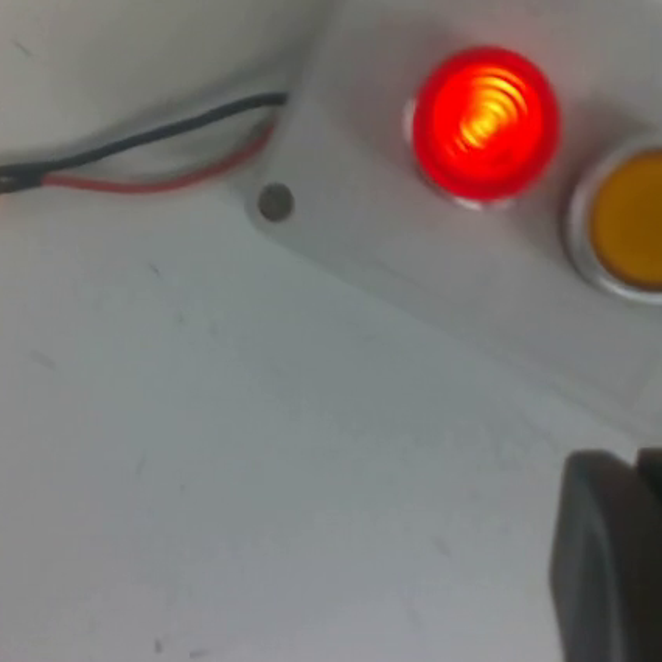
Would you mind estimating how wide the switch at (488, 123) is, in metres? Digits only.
0.028
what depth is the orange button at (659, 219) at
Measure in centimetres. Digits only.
18.4
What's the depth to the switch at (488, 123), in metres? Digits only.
0.179
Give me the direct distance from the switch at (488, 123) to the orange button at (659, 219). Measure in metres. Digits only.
0.039
